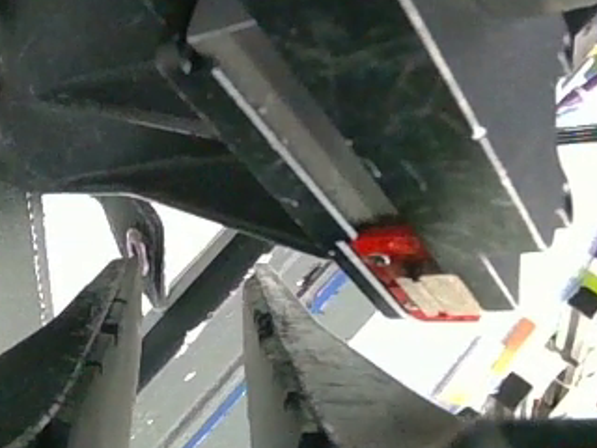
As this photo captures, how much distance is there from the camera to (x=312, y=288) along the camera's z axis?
1.068 feet

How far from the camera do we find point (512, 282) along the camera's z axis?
0.081 meters

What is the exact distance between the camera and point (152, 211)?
0.216 meters

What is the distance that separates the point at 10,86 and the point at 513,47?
77mm

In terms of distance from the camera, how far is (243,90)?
0.065m

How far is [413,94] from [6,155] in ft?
0.322

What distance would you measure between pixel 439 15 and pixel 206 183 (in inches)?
2.74

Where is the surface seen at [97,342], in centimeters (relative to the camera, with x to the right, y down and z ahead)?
(-2.5, 1.5, 9.8)

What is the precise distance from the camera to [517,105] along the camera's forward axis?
68 mm

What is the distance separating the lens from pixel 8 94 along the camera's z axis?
0.383ft

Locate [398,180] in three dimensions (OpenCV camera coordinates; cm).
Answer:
(0.8, -0.4, 6.8)

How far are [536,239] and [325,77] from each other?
2.6 centimetres

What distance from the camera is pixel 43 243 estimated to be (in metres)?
0.171

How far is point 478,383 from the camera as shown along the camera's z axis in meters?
0.663

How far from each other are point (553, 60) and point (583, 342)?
80.0 cm

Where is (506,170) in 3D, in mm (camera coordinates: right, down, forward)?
(16, -4, 65)

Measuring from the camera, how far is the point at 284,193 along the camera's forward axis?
0.075m

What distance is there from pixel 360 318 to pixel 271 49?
0.320 m
